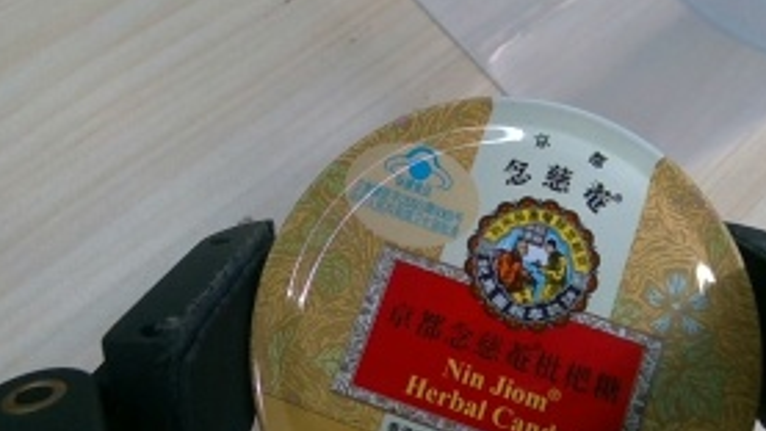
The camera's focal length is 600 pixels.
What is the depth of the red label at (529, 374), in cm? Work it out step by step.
Real size ~ 3.5 cm
Edges: (375, 323), (629, 408)
Apparent size = sqrt((629 - 375)**2 + (408 - 323)**2) = 268 px
Distance = focal length * real size / apparent size = 600 * 3.5 / 268 = 7.8 cm
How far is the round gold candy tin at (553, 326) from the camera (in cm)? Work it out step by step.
Real size ~ 6.6 cm
Edges: (255, 326), (756, 326)
Apparent size = 756 - 255 = 501 px
Distance = focal length * real size / apparent size = 600 * 6.6 / 501 = 7.9 cm
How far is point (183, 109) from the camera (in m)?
0.189
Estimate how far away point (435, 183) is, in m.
0.080
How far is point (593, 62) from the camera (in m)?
0.205
